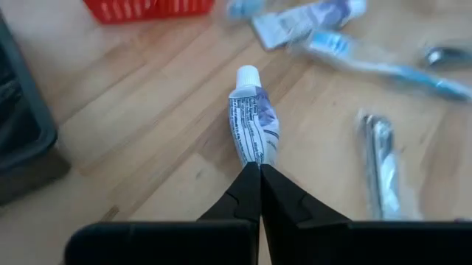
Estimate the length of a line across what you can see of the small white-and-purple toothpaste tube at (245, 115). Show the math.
Physical size ≈ 2.6 cm
Edges: (229, 116), (275, 114)
Size in pixels = sqrt((275 - 229)^2 + (116 - 114)^2) = 46 px
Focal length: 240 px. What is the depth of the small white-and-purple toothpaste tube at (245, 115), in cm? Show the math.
Depth = focal length * physical size / size in pixels = 240 * 2.6 / 46 = 13.6 cm
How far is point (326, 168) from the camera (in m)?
0.157
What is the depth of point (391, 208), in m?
0.143
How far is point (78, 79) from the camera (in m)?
0.153
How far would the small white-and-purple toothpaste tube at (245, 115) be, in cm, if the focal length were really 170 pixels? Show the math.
Depth = focal length * physical size / size in pixels = 170 * 2.6 / 46 = 9.6 cm
